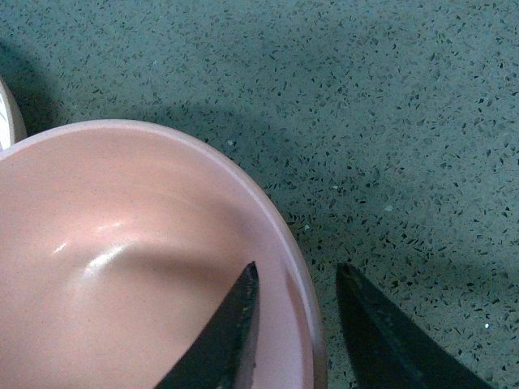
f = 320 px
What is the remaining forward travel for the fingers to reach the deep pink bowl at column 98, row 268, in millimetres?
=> Roughly 31 millimetres
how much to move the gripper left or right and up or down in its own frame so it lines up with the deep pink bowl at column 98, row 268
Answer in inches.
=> 3.1 inches left, then 1.1 inches down
